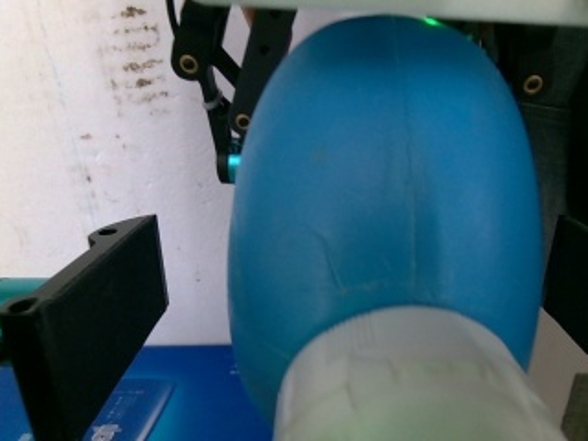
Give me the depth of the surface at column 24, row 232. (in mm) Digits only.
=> 331
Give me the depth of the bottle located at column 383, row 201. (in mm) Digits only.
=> 63
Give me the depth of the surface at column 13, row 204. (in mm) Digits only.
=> 324
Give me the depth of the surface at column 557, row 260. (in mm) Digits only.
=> 89
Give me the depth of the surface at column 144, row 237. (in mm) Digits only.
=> 92
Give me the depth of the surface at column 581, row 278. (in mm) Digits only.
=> 82
